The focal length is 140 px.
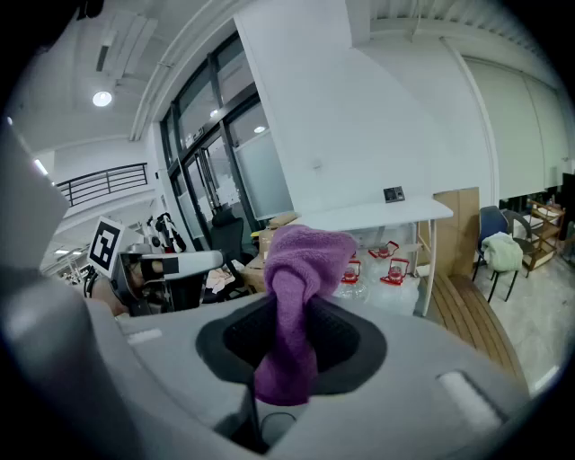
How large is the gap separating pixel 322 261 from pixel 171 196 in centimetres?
465.9

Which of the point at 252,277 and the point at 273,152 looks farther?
the point at 273,152

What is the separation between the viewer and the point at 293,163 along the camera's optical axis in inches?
55.14

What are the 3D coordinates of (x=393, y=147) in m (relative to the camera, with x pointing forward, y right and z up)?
(0.961, 0.947, 0.728)

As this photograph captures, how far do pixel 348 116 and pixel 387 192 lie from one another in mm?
810

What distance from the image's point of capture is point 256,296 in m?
0.097

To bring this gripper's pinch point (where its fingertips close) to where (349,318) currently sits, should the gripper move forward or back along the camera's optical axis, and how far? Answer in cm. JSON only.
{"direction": "back", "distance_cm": 4.1}

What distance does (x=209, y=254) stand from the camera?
162mm

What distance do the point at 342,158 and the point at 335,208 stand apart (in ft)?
1.673

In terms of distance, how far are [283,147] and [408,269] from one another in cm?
182.7

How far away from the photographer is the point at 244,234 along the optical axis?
2521 millimetres

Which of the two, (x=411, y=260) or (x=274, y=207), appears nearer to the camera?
(x=411, y=260)

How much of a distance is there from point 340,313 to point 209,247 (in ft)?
12.089

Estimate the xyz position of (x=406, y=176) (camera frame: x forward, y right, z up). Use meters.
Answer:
(0.993, 1.090, 0.473)

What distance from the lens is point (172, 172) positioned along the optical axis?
9.472 ft

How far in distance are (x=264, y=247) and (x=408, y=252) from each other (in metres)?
1.314

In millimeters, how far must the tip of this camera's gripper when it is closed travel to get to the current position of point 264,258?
1214

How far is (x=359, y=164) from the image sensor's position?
3.747 feet

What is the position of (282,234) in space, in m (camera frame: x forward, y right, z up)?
(0.119, -0.006, -0.007)

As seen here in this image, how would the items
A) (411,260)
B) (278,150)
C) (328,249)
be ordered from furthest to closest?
(278,150) > (411,260) > (328,249)

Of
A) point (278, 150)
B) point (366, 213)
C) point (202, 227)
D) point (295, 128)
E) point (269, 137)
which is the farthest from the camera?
point (202, 227)

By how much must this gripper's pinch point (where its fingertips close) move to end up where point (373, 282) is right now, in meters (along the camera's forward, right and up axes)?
(0.645, 0.540, -0.299)

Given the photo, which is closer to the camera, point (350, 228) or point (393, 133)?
point (350, 228)

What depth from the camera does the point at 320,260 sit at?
0.331 ft

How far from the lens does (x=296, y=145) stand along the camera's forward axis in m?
1.321

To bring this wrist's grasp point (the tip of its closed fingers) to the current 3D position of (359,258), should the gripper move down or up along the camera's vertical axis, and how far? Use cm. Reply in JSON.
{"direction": "down", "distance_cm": 16.9}

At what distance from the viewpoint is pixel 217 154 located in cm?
219.8
